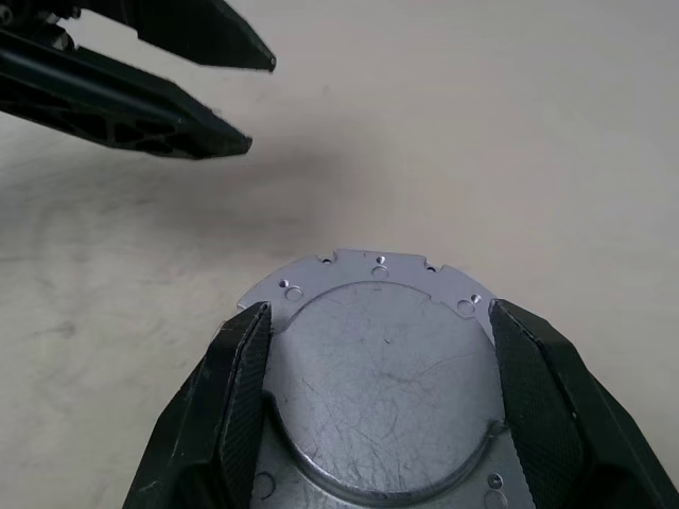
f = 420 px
Q1. What's the camera's distance to the spot at pixel <411, 371>? Reply in plain English.
A1. The picture puts the spot at pixel <411, 371> at a depth of 95 millimetres.

Q2. From the spot at pixel <201, 419>, how far is the spot at pixel <184, 333>? Reply in plain English.
A2. From the spot at pixel <201, 419> to the spot at pixel <184, 333> it is 73 millimetres.

Q3. Give the depth of the spot at pixel <201, 419> relative to the camera. Reply in plain English.
A3. The spot at pixel <201, 419> has a depth from the camera of 66 millimetres.

Q4. Please report the distance between the lens and the spot at pixel <462, 298>. Reply in plain English.
A4. The estimated depth of the spot at pixel <462, 298> from the camera is 110 millimetres.

Q5. camera to the spot at pixel <407, 314> distance pls
Reply in plain English.
A5. From where the picture was taken, the spot at pixel <407, 314> is about 105 millimetres away.

Q6. Compute the depth of the spot at pixel <184, 333> in camera coordinates. Reply in plain English.
A6. The camera depth at the spot at pixel <184, 333> is 134 millimetres.

Q7. Estimate the camera's range to the spot at pixel <255, 343>. Reply in plain English.
A7. The spot at pixel <255, 343> lies at roughly 87 millimetres from the camera.

